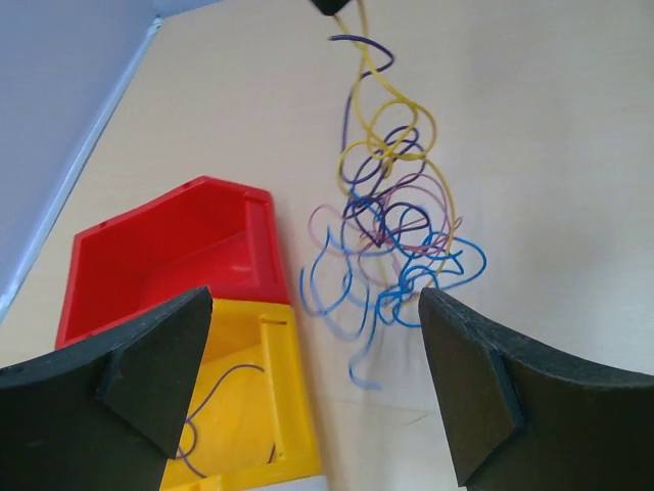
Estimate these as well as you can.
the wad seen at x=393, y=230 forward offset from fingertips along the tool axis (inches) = 5.9
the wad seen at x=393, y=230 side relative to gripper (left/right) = right
